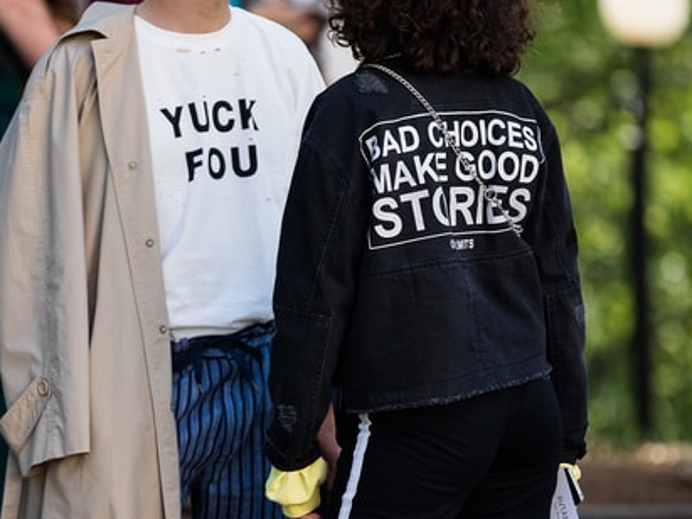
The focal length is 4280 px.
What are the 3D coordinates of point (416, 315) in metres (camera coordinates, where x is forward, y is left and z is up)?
(7.07, -0.12, -0.09)

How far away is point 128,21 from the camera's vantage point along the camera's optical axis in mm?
7919

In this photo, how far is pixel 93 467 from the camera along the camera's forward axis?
7622 millimetres

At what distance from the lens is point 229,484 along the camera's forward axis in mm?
7907

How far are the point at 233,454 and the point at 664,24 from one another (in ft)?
72.9

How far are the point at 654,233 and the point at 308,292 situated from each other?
39183mm

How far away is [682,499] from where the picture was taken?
1687cm

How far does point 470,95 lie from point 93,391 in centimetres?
95

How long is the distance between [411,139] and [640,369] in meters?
24.1

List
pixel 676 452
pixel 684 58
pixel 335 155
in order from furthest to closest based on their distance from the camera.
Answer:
pixel 684 58 > pixel 676 452 > pixel 335 155

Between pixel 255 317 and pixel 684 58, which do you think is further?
pixel 684 58

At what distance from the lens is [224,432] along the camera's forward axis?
781 centimetres

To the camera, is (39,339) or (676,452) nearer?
(39,339)

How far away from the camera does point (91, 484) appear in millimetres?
7621

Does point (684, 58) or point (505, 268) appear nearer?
point (505, 268)

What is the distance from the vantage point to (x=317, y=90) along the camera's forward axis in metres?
8.31

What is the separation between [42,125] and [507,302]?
1.09 m

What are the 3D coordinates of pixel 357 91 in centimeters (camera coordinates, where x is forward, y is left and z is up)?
(712, -2, 28)

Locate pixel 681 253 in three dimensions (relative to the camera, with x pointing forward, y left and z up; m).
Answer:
(47.83, -3.74, 0.07)

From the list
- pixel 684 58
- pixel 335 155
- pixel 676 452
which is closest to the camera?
pixel 335 155

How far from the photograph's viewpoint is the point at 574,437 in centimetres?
768

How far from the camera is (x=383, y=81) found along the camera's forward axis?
7163mm

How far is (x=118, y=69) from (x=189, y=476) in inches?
29.7
